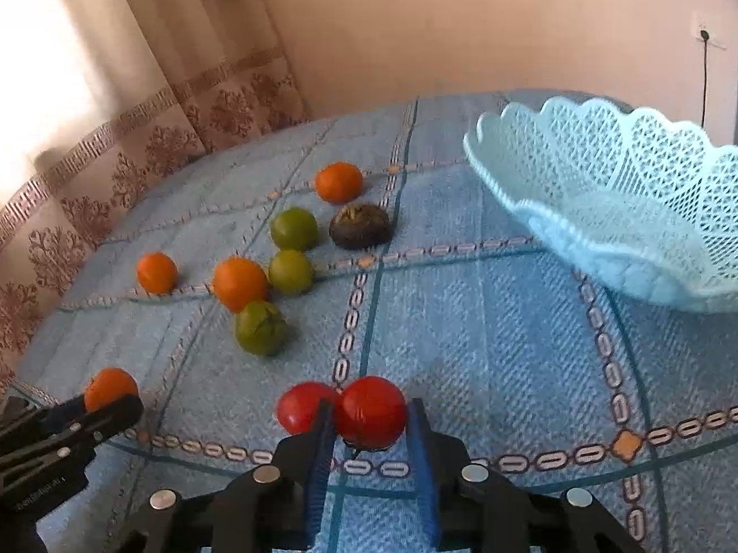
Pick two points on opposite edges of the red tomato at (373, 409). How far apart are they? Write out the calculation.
True size ≈ 2.7 cm
Edge pixels: (355, 446), (388, 381)
Apparent size = √((388 − 355)² + (446 − 381)²) = 73 px
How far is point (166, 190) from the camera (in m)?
0.48
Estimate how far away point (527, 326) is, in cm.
15.1
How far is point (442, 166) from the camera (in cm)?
27.4
